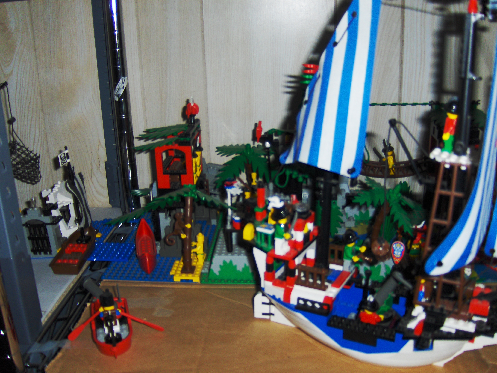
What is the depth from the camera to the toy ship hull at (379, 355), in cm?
50.7
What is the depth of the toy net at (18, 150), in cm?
75.0
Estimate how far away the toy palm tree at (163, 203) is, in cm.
63.2
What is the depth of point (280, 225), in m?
0.450
